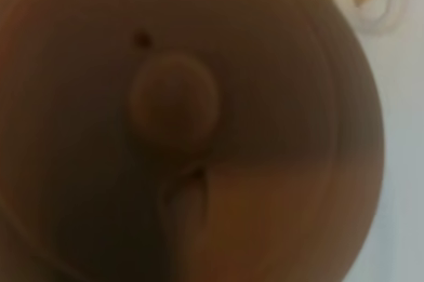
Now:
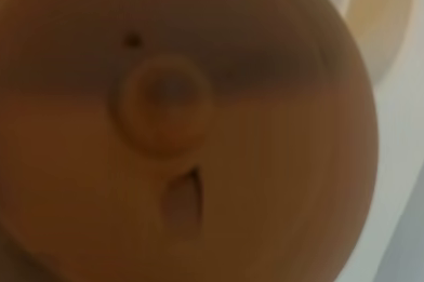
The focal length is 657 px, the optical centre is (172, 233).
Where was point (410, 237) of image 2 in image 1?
out of view
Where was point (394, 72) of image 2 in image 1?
out of view
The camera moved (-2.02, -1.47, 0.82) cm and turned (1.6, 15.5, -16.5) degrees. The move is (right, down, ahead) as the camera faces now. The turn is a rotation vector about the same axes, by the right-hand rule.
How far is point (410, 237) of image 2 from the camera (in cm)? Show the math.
Match in image 1: out of view, so can't triangulate
Depth ≈ 44.4 cm
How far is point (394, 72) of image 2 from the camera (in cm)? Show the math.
Match in image 1: out of view, so can't triangulate
Depth ≈ 34.2 cm
